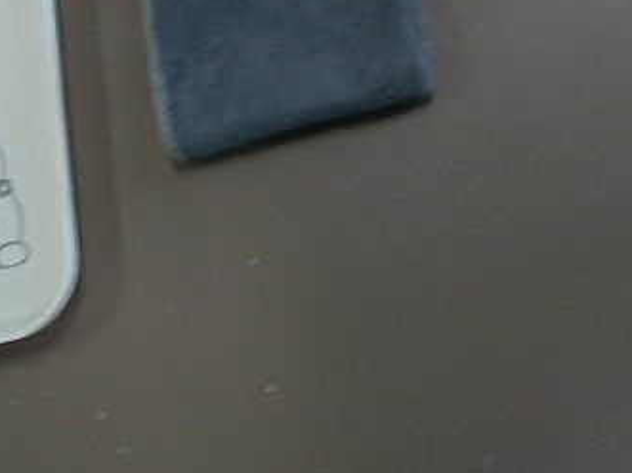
Find the depth of point (113, 58). (Unit: centimetres)
42 cm.
Find the depth of point (168, 290). (Unit: centimetres)
40 cm.
Find the depth of point (6, 351). (Unit: centimetres)
42 cm.
